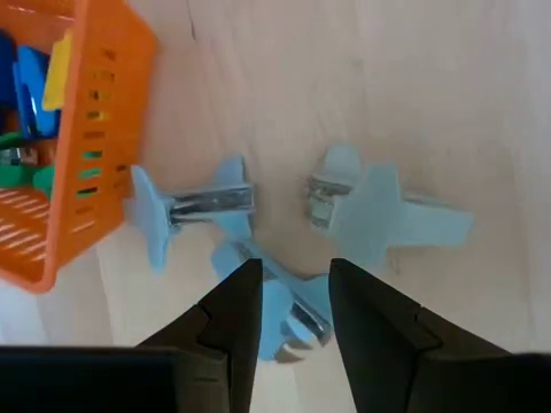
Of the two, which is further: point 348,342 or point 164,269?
point 164,269

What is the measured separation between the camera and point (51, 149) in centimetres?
17.9

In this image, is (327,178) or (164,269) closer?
(327,178)

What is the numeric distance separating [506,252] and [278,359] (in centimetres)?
10.5

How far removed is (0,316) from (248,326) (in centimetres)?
21.7

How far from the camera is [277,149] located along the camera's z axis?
0.159 m

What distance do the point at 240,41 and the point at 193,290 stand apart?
0.377 feet

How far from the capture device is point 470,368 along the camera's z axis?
47 mm

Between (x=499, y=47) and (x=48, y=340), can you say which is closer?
(x=499, y=47)

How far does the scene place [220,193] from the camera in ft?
0.515

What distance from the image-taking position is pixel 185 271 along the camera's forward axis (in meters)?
0.177

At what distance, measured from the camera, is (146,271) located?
18.3cm

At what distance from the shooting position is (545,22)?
129mm

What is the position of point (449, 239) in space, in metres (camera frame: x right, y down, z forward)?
(0.064, 0.012, 0.139)

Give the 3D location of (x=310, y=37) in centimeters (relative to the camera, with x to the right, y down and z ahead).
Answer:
(1.4, -6.8, 14.9)

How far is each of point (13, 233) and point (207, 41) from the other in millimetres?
119

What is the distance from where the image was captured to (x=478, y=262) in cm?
14.4

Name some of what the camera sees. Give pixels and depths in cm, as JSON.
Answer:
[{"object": "pale-blue remover", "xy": [286, 312], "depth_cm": 15.4}]
